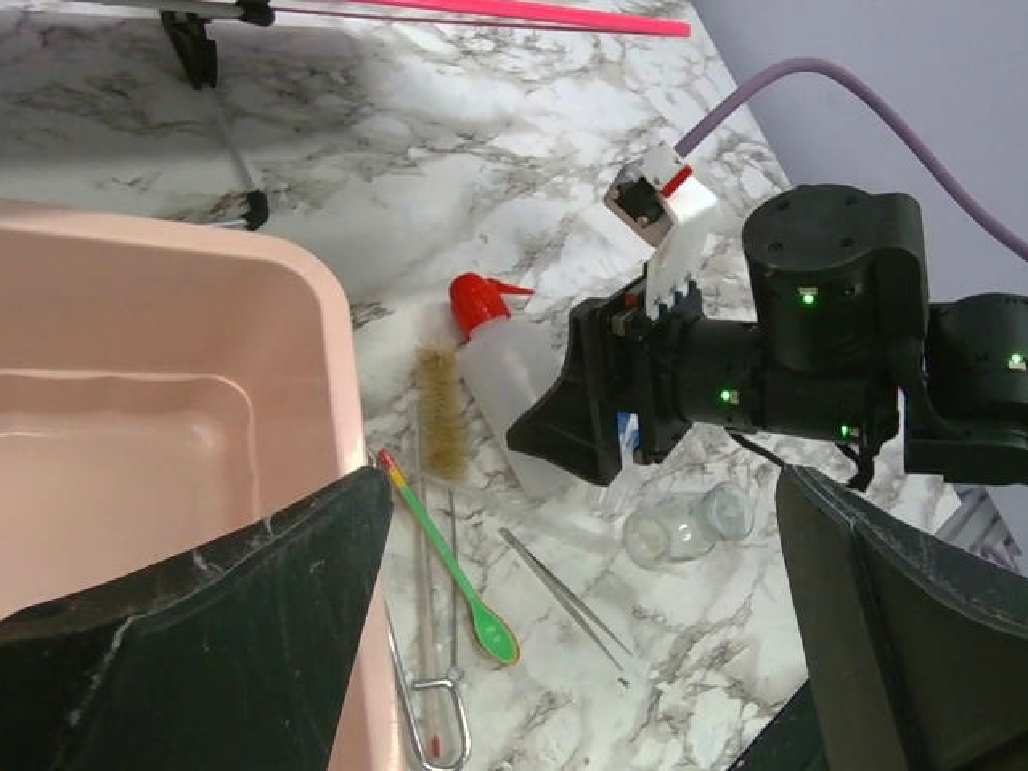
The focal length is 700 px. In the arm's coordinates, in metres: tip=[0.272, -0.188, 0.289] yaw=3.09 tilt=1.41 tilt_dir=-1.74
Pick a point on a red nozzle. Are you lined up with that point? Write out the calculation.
Red nozzle: at (479, 293)
Spot straight below the gripper: (282, 647)
Error right in the picture: about 0.067 m
Error up in the picture: about 0.223 m
Picture right, in the arm's axes = (cos(yaw), sin(yaw)) = (cos(3.09), sin(3.09)) = (-0.999, 0.052)
Picture up, in the arm's axes = (-sin(yaw), cos(yaw)) = (-0.052, -0.999)
Move = error right * picture right + error up * picture up = 0.067 * (-0.999, 0.052) + 0.223 * (-0.052, -0.999) = (-0.079, -0.219) m
Goal = tip + move = (0.272, -0.188) + (-0.079, -0.219) = (0.193, -0.407) m
Distance to move = sqrt((-0.079)^2 + (-0.219)^2) = 0.233 m
Lined up (within 0.02 m)? 0.233 >= 0.02, so no
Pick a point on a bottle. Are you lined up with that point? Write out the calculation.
Bottle: at (677, 526)
Spot straight below the gripper: (282, 647)
Error right in the picture: about 0.222 m
Error up in the picture: about 0.093 m
Picture right, in the arm's axes = (cos(yaw), sin(yaw)) = (cos(3.09), sin(3.09)) = (-0.999, 0.052)
Picture up, in the arm's axes = (-sin(yaw), cos(yaw)) = (-0.052, -0.999)
Move = error right * picture right + error up * picture up = 0.222 * (-0.999, 0.052) + 0.093 * (-0.052, -0.999) = (-0.227, -0.081) m
Goal = tip + move = (0.272, -0.188) + (-0.227, -0.081) = (0.045, -0.269) m
Distance to move = sqrt((-0.227)^2 + (-0.081)^2) = 0.241 m
Lined up (within 0.02 m)? 0.241 >= 0.02, so no
